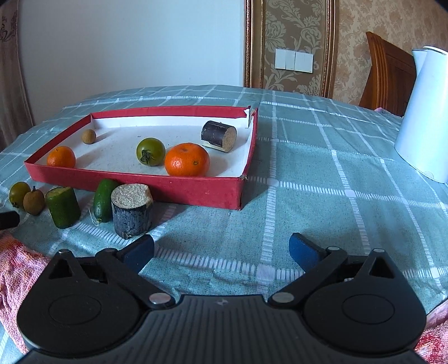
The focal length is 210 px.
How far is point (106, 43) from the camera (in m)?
0.696
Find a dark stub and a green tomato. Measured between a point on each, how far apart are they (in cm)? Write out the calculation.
Dark stub: at (131, 209), depth ≈ 14.4 cm
Green tomato: at (150, 151), depth ≈ 22.4 cm
Gap across the image ≈ 5.8 cm
Depth gap = 22.4 − 14.4 = 8.0 cm
Distance = √(gap across the image² + depth gap²) = √(5.8² + 8.0²) = 9.9 cm
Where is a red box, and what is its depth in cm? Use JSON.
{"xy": [196, 190], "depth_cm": 17.5}
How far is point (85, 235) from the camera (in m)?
0.157
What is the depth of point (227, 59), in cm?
80.6
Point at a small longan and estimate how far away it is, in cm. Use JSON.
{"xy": [89, 136], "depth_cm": 29.1}
